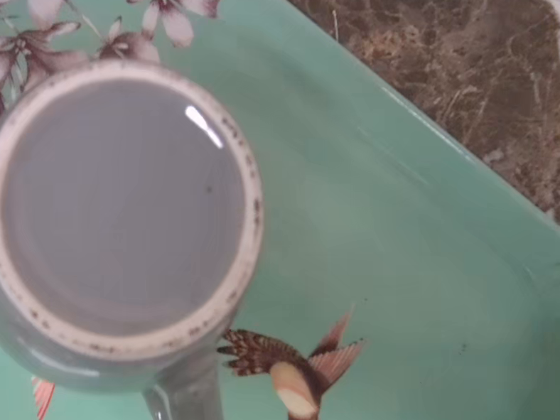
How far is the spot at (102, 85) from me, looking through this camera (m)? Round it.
0.08m
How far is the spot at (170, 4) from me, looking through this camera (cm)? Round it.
21cm
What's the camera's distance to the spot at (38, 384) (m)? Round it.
0.16m
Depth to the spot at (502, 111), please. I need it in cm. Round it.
27cm
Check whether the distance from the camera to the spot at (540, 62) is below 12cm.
no
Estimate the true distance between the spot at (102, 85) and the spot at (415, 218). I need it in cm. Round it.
18cm
